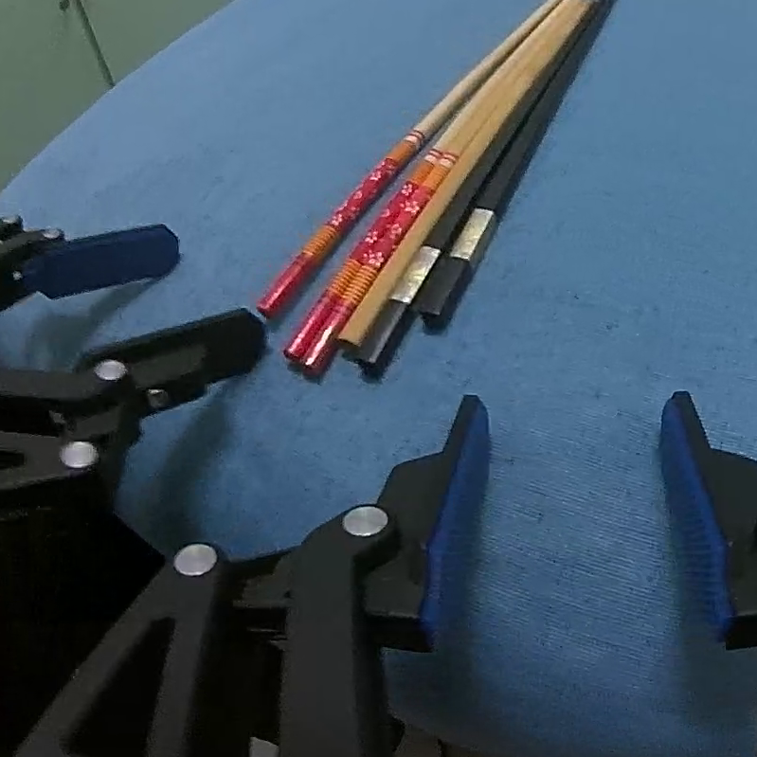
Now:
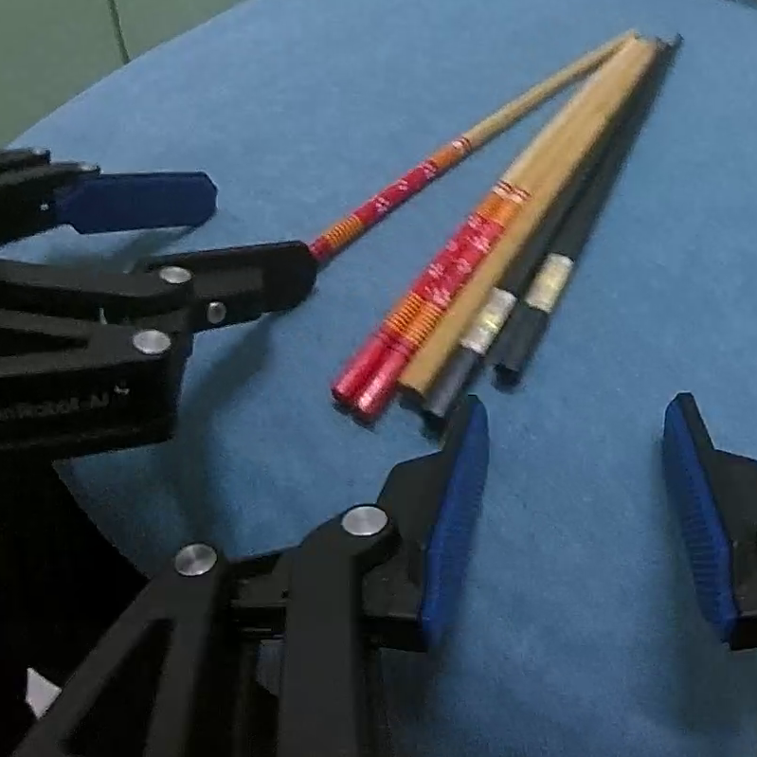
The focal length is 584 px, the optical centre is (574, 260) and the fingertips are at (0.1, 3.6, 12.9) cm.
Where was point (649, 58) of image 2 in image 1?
[582, 13]
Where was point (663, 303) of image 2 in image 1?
[612, 255]
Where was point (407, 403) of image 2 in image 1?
[348, 355]
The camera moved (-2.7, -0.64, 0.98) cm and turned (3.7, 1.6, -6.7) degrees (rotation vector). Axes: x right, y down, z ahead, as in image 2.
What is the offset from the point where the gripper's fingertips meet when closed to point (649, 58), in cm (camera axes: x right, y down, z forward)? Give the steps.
Match in image 1: (582, 13)
Lens distortion: significant, but it mostly cancels in the depth
Corrected for the turn = (582, 13) rotated by (-3.7, -1.6, 6.7) degrees = (592, 58)
Parallax in x = 592 - 649 = -57 px
Pixels from centre = 592 - 574 = 18 px
Depth = (focal length · move right - pixels from centre · move ahead) / parallax = (584 · (-2.7) - 18 · 0.98) / (-57) = (-1576.8 - 17.64) / (-57) = -1594.44 / (-57) = 28.0 cm
Right of the camera ≈ 3.8 cm
Down from the camera ≈ -10.2 cm
From the fingertips = (right, down, depth) - fingertips = (3.8, -10.2, 28.0) - (0.1, 3.6, 12.9) = (3.7, -13.8, 15.1) cm
Would the fingertips close on that exact spot? no
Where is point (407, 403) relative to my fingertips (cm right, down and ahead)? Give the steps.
Match in image 1: (348, 355)
Lens distortion: too large to triangulate
Estimated depth ≈ 13.1 cm
Right of the camera ≈ -3.9 cm
Down from the camera ≈ 3.4 cm
From the fingertips = (right, down, depth) - fingertips = (-3.9, 3.4, 13.1) - (0.1, 3.6, 12.9) = (-4.0, -0.2, 0.2) cm
Would the fingertips close on that exact spot? maybe
